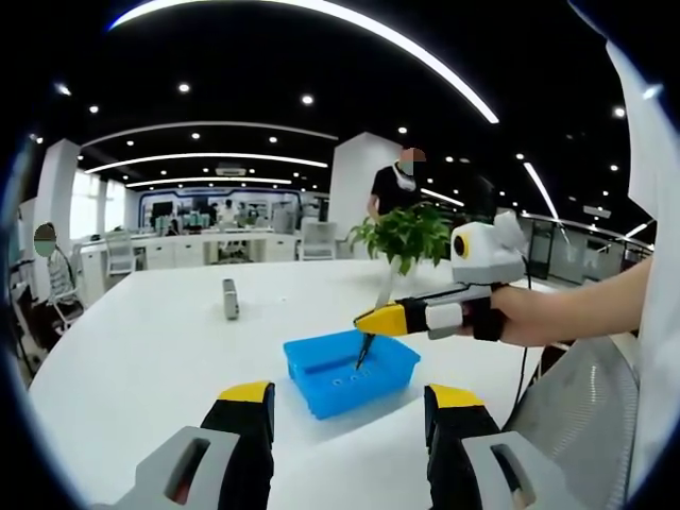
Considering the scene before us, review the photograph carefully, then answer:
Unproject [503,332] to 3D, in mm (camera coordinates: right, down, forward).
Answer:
(161, 59, 198)

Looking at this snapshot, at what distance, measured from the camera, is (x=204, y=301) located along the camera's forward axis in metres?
0.53

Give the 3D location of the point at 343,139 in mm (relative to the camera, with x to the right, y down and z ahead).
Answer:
(-181, -2563, 3606)

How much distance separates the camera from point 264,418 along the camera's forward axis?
71mm

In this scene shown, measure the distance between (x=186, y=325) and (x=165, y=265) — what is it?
2.32 m

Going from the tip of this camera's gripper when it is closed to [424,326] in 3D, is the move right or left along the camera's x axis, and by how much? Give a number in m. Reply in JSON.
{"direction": "right", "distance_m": 0.060}

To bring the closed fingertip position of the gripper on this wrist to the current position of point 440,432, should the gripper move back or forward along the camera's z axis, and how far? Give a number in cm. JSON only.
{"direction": "back", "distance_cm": 5.0}

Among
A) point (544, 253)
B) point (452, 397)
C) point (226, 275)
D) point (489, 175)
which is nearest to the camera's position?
point (452, 397)

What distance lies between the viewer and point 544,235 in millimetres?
3955

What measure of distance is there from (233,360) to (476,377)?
41.3 cm

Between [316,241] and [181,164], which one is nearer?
[316,241]

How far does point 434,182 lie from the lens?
4.56 meters

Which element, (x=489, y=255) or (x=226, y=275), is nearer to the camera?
(x=489, y=255)

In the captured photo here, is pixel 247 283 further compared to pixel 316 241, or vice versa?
pixel 316 241

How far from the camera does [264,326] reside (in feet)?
1.47

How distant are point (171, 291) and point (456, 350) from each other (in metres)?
0.82

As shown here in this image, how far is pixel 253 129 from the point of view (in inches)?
120.98

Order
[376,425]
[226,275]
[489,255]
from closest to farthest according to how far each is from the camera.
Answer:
[489,255]
[376,425]
[226,275]

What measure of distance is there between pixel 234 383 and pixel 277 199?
534.0 cm

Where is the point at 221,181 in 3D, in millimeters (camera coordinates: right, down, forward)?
(-3226, -2363, 4437)

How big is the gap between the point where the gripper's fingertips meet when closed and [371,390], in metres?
0.17

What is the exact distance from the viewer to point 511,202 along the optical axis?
4345mm

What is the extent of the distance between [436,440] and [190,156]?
551.0 centimetres

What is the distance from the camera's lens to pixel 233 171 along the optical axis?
4.43 m

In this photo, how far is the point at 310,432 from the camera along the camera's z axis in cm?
20.8

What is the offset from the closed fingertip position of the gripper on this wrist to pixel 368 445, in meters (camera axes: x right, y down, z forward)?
(0.013, 0.127, 0.081)

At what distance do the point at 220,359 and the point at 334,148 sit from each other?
4.81 metres
